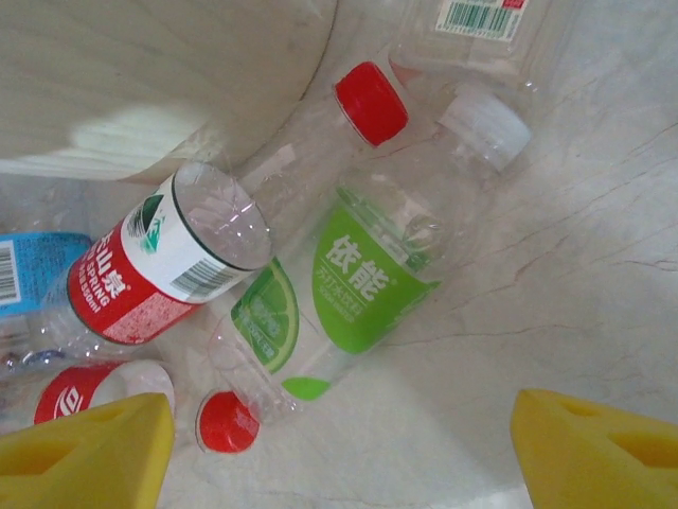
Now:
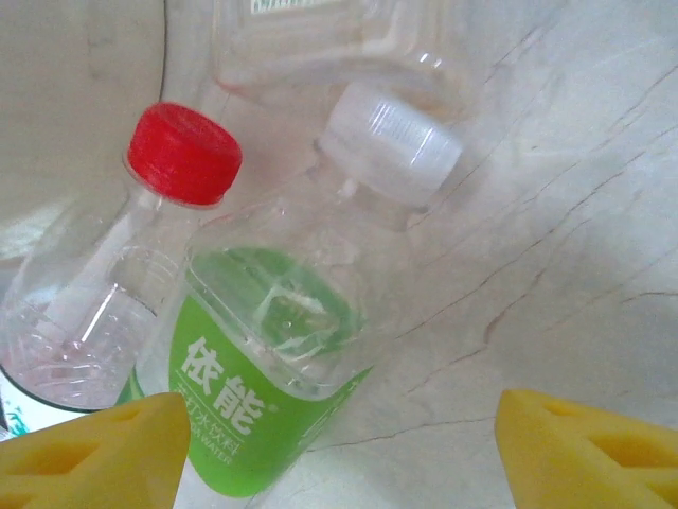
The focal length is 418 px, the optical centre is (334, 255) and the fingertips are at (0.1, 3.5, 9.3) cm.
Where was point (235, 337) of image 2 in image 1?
[374, 234]
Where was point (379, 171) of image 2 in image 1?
[482, 141]
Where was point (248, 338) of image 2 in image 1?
[383, 235]
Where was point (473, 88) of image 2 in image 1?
[547, 108]
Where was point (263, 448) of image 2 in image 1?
[377, 312]
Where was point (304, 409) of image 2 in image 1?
[410, 288]
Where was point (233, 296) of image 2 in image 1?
[379, 205]
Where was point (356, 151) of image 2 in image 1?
[469, 126]
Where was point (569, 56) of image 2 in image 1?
[613, 102]
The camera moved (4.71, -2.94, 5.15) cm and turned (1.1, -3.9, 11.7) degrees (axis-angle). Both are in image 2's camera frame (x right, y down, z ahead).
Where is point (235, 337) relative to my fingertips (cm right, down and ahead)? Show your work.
Same point in image 1: (374, 234)
Lens distortion: small
Corrected for the turn = (374, 234) rotated by (-1.1, 3.9, -11.7) degrees = (398, 231)
Disparity in x = 398 - 235 = 163 px
Pixels from centre = 398 - 334 = 64 px
Depth = (focal length * move right - pixels from centre * move ahead) / disparity = (418 * 4.71 - 64 * 5.15) / 163 = (1968.78 - 329.6) / 163 = 1639.18 / 163 = 10.1 cm
Right of the camera = (x - centre x) * depth / focal length = (235 - 334) * 10.1 / 418 = -2.4 cm
Down from the camera = (y - centre y) * depth / focal length = (337 - 255) * 10.1 / 418 = 2.0 cm
From the fingertips = (right, down, depth) - fingertips = (-2.4, 2.0, 10.1) - (0.1, 3.5, 9.3) = (-2.5, -1.5, 0.8) cm
Between the fingers? maybe
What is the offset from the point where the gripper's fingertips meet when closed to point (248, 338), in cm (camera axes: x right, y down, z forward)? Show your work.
Same point in image 1: (383, 235)
Lens distortion: small
Corrected for the turn = (383, 235) rotated by (-1.1, 3.9, -11.7) degrees = (408, 230)
Disparity in x = 408 - 248 = 160 px
Pixels from centre = 408 - 334 = 74 px
Depth = (focal length * move right - pixels from centre * move ahead) / disparity = (418 * 4.71 - 74 * 5.15) / 160 = (1968.78 - 381.1) / 160 = 1587.68 / 160 = 9.9 cm
Right of the camera = (x - centre x) * depth / focal length = (248 - 334) * 9.9 / 418 = -2.0 cm
Down from the camera = (y - centre y) * depth / focal length = (338 - 255) * 9.9 / 418 = 2.0 cm
From the fingertips = (right, down, depth) - fingertips = (-2.0, 2.0, 9.9) - (0.1, 3.5, 9.3) = (-2.1, -1.5, 0.6) cm
Between the fingers? maybe
